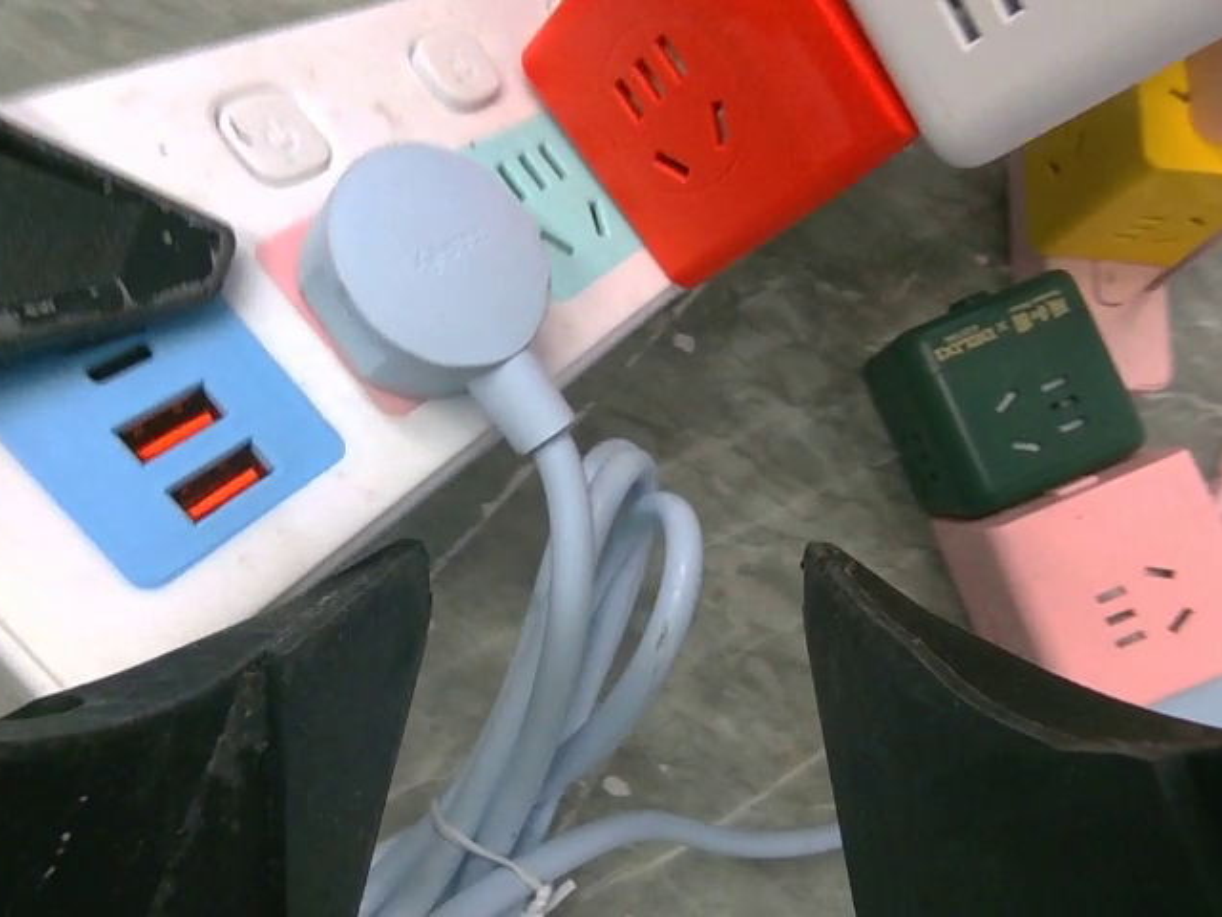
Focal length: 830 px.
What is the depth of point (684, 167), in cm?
15.6
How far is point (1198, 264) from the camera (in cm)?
33.1
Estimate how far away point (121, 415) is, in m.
0.11
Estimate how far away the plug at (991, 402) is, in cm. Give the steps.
Actual size ≈ 6.6 cm
Opposite edges: (893, 444), (1106, 353)
Size in pixels = √((1106 − 893)² + (444 − 353)²) = 232 px
Distance = focal length × actual size ÷ size in pixels = 830 × 6.6 ÷ 232 = 23.6 cm
